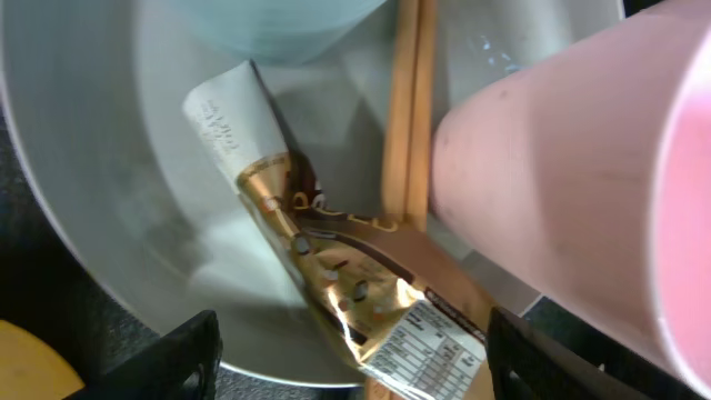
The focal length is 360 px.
<question>In the end effector's frame, what displacement reaches the pink cup?</question>
<answer>3.8 cm right, 4.9 cm up and 1.3 cm back</answer>
